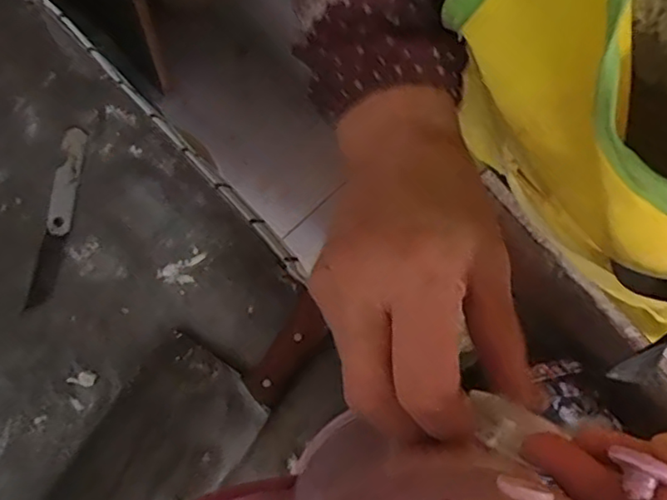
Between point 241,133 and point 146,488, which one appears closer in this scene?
point 146,488

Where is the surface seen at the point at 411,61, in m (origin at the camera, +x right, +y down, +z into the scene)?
(0.033, -0.081, 0.264)

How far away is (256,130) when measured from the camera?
1384 mm

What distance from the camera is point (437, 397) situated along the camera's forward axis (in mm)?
214

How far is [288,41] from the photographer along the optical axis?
55.98 inches

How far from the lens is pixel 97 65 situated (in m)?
0.513

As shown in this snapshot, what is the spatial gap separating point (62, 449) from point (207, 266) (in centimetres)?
17.1

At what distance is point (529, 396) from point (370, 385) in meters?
0.080

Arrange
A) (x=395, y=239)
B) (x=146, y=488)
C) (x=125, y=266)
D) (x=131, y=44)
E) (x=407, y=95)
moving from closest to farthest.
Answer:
(x=395, y=239)
(x=407, y=95)
(x=146, y=488)
(x=125, y=266)
(x=131, y=44)

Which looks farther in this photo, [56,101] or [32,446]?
[56,101]

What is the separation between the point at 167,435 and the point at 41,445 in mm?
98

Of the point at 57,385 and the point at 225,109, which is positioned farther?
the point at 225,109

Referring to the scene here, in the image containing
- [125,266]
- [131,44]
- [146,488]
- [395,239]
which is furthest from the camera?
[131,44]

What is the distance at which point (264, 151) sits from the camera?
138.1cm

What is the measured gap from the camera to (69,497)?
0.445 m

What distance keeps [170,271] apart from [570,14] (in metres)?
0.359

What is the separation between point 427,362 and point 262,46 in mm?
1289

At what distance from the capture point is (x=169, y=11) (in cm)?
127.6

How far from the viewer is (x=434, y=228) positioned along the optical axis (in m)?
0.226

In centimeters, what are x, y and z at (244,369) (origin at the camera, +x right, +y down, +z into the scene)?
(-6.7, 9.0, 46.5)

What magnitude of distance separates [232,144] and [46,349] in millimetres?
954

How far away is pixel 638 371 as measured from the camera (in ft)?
1.408

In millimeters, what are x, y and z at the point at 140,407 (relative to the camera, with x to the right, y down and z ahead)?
(-142, 116, 451)
